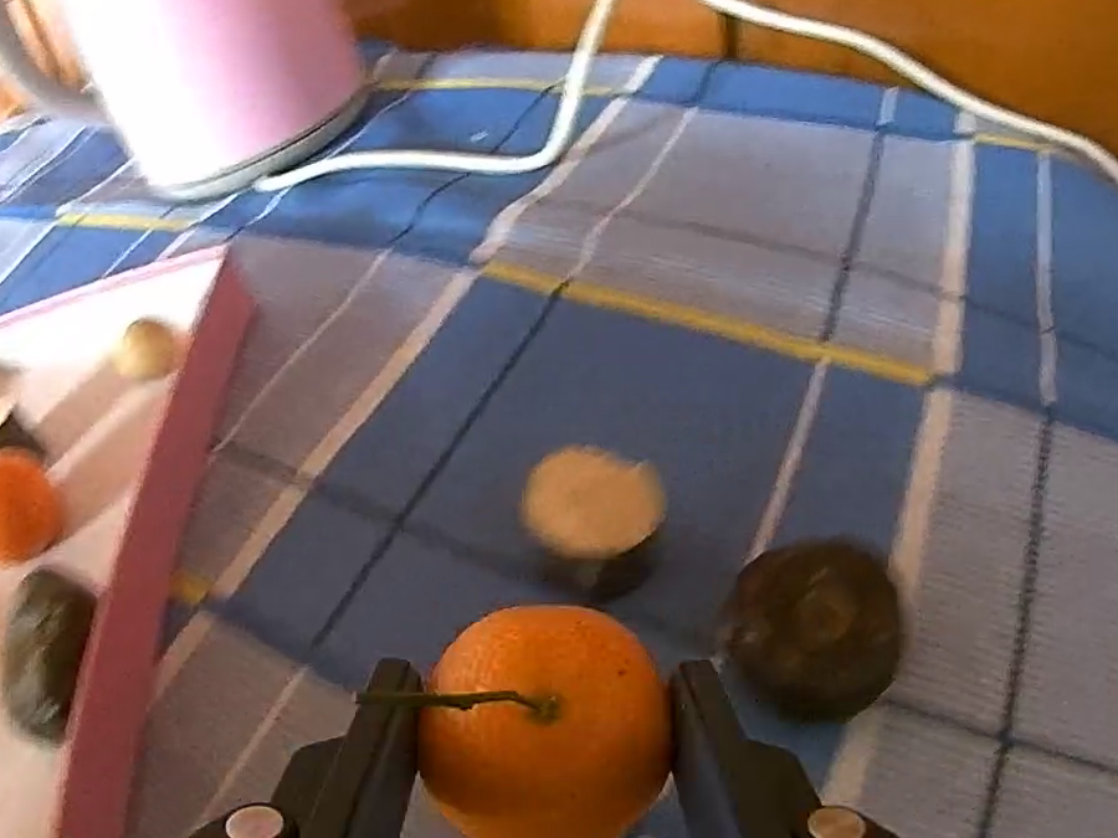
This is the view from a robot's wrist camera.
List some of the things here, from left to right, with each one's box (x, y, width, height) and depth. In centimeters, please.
1. dark green avocado: [1, 567, 96, 177], 16.4 cm
2. small brown potato: [109, 318, 74, 63], 25.4 cm

